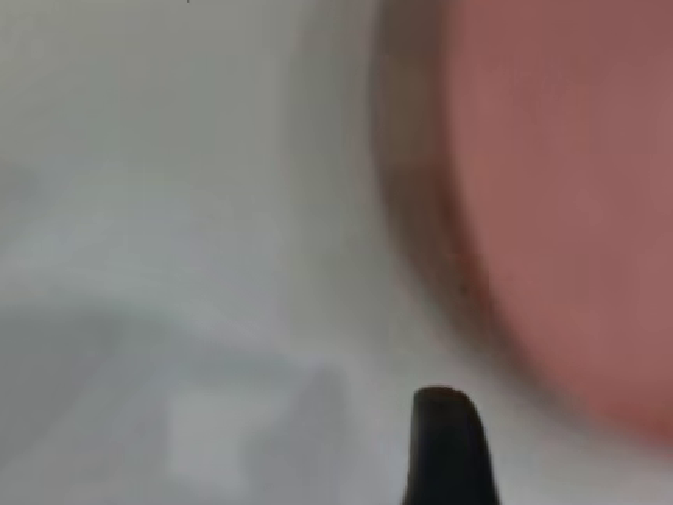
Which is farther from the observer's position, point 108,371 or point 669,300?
point 669,300

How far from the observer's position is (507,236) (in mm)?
278

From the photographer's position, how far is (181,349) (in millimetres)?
253

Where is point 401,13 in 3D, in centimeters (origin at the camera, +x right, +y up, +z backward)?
(2.0, 7.3, -29.0)

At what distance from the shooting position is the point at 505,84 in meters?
0.283

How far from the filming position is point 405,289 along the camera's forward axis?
27.9cm

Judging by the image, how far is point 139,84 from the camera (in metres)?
0.258

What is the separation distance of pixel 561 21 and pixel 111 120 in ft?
0.452

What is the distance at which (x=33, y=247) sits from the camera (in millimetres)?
243

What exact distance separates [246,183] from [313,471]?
0.082m

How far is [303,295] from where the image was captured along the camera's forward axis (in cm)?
26.7

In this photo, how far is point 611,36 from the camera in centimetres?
29.8

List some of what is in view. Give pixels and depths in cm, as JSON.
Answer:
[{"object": "pink plate", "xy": [616, 153], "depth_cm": 29.5}]

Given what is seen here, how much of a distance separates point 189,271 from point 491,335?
9.3cm

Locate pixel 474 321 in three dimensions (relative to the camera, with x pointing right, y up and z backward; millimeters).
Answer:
(41, -21, -285)

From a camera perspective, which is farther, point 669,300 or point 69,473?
point 669,300

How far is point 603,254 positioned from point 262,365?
10.8 centimetres
